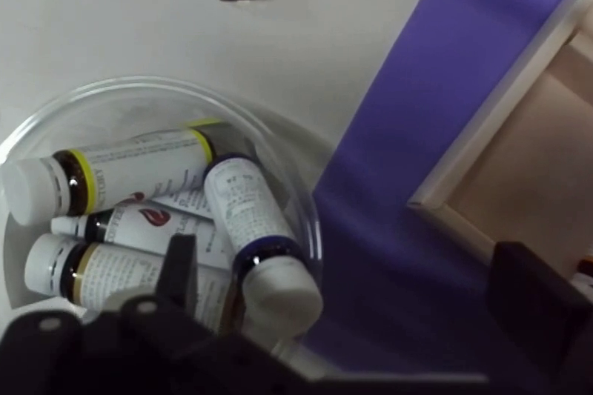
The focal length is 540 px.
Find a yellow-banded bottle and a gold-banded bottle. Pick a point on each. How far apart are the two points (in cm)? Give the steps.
Yellow-banded bottle: at (144, 164), depth ≈ 19.6 cm
Gold-banded bottle: at (113, 274), depth ≈ 18.8 cm
Difference in the image plane ≈ 3.9 cm
Depth difference = 19.6 - 18.8 = 0.8 cm
Straight-line distance = √(difference in the image plane² + depth difference²) = √(3.9² + 0.8²) = 4.0 cm
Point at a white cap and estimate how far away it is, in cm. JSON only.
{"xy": [284, 296], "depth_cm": 15.9}
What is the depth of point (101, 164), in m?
0.185
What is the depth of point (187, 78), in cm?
25.1
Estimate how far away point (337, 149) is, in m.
0.248
